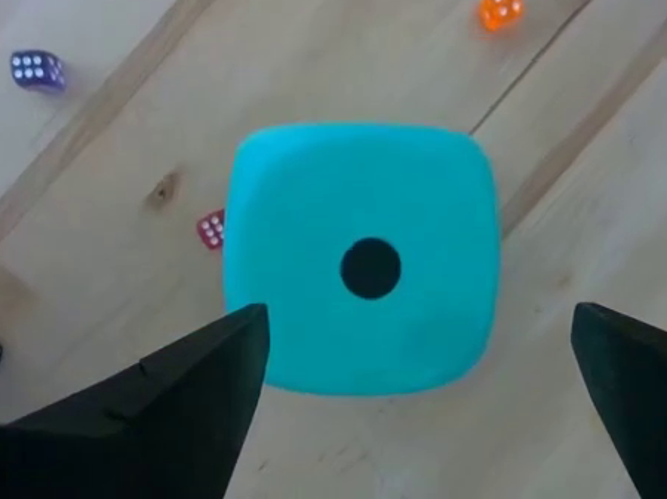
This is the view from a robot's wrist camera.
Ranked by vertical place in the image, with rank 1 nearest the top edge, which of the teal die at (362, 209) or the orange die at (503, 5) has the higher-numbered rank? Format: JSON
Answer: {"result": "the teal die"}
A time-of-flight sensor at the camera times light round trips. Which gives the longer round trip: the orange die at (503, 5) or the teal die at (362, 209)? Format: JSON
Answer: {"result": "the orange die"}
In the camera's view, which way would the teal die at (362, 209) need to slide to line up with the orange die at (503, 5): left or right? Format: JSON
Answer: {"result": "right"}
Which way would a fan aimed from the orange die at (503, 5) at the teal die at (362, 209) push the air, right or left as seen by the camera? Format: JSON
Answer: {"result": "left"}
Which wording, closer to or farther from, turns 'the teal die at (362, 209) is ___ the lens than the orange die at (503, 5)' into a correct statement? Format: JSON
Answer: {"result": "closer to"}
